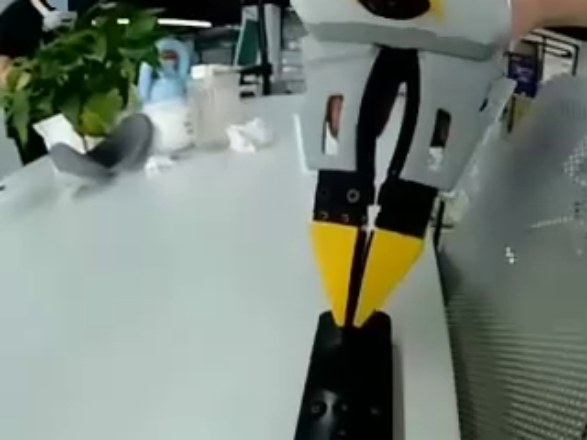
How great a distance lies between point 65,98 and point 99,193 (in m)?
0.20

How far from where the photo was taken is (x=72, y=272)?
0.30 meters

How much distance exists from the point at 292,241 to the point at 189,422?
0.17m

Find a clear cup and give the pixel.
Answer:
(221,105)

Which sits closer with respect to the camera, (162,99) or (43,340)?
(43,340)

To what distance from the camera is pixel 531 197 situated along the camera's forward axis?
0.19m

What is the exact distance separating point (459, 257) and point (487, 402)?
0.11m

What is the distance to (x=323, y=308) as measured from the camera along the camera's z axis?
0.22 m

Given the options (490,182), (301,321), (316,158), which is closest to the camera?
(316,158)

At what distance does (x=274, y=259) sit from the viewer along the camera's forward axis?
28.1cm

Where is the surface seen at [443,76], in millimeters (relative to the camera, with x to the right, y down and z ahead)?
(57, -63, 145)

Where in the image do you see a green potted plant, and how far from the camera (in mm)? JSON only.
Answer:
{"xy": [83, 72], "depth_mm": 531}

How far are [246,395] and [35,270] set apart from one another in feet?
0.92

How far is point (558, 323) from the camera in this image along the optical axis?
0.14 meters

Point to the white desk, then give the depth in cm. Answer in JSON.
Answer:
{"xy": [44, 411], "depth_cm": 16.1}

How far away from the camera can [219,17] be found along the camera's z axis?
556.0 centimetres

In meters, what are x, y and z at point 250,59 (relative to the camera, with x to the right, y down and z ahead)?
(-0.218, -0.783, 1.752)

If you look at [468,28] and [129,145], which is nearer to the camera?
[468,28]

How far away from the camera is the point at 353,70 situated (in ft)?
0.52

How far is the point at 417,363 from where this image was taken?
0.565 feet
